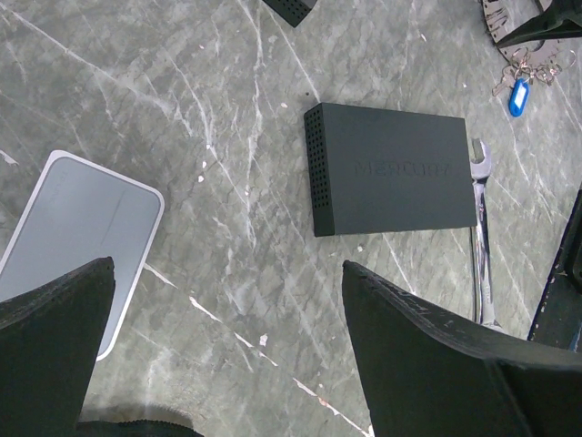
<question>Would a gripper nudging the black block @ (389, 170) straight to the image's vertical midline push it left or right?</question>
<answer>left</answer>
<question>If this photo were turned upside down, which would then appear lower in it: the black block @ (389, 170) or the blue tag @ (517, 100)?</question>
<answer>the blue tag</answer>
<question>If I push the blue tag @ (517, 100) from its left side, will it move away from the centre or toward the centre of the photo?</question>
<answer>away from the centre</answer>
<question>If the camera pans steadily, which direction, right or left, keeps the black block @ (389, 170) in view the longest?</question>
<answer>right</answer>
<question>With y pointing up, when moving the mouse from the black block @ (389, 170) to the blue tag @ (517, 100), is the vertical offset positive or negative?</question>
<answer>positive</answer>
